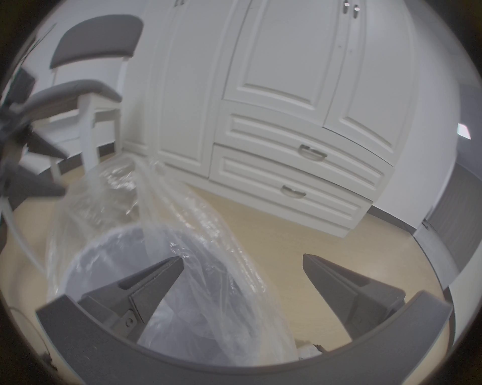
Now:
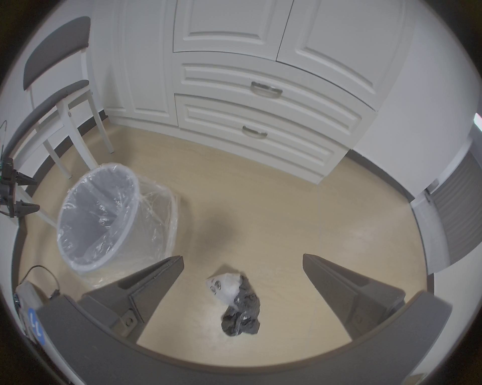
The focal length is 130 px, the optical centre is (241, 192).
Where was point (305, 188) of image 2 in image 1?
[335, 243]
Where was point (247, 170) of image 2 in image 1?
[283, 229]
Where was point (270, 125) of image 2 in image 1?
[309, 185]
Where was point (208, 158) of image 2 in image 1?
[242, 216]
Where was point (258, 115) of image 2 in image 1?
[300, 176]
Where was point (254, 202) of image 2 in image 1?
[300, 264]
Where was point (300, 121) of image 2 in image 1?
[337, 182]
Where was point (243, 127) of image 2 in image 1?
[283, 186]
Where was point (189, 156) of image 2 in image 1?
[221, 212]
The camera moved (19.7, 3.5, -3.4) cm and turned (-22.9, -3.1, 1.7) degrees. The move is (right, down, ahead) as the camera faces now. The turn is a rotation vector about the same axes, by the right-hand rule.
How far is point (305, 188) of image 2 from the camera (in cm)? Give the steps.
In image 1: (335, 243)
Lens distortion: too large to triangulate
Estimated depth ≈ 61.6 cm
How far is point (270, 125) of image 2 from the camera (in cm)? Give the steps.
In image 1: (309, 185)
Lens distortion: too large to triangulate
Estimated depth ≈ 47.9 cm
